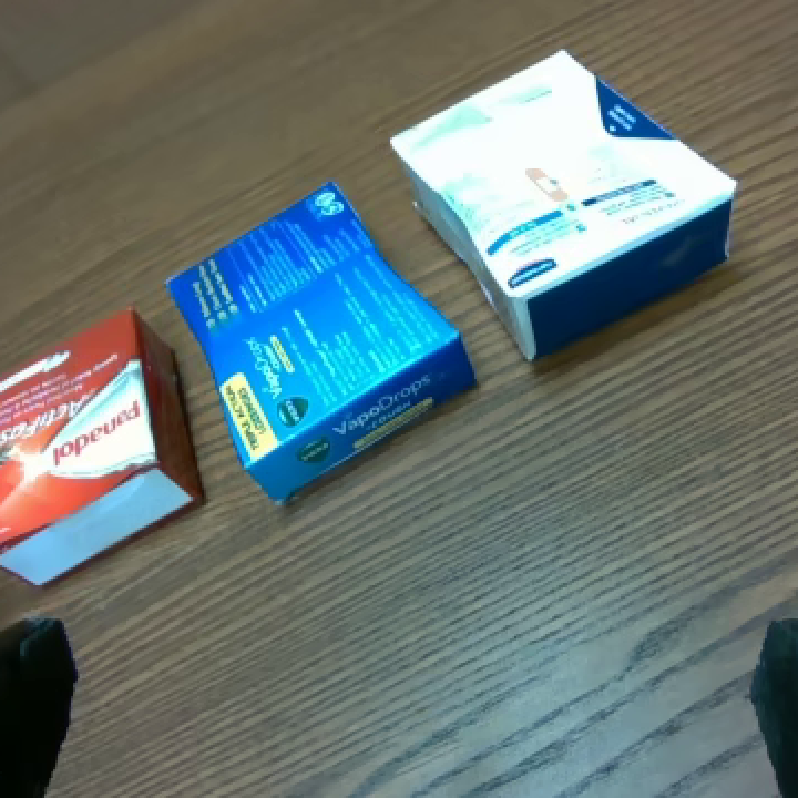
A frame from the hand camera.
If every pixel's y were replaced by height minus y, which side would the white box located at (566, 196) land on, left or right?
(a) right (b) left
(a)

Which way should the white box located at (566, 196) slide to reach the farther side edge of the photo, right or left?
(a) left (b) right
(a)

